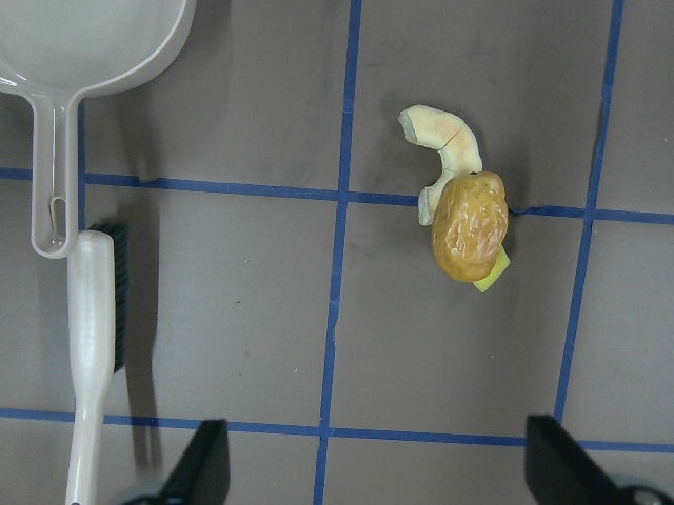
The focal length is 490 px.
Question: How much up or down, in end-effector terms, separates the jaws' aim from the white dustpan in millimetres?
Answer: up by 207 millimetres

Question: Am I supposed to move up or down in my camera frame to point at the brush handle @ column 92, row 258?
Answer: up

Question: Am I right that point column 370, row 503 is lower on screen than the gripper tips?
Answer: yes

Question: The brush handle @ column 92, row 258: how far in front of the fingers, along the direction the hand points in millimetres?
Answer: 243 millimetres

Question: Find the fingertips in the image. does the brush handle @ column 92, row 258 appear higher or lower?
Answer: higher

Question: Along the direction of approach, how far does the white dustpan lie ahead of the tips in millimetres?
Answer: 288 millimetres

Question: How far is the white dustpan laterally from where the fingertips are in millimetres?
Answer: left by 252 millimetres

